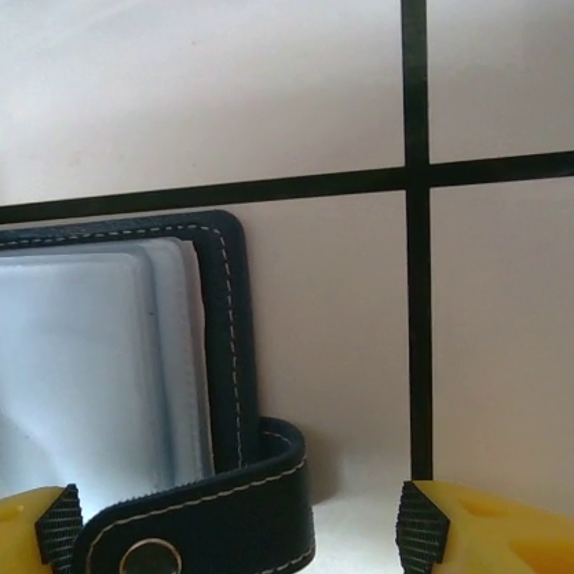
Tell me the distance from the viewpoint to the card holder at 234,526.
89 millimeters
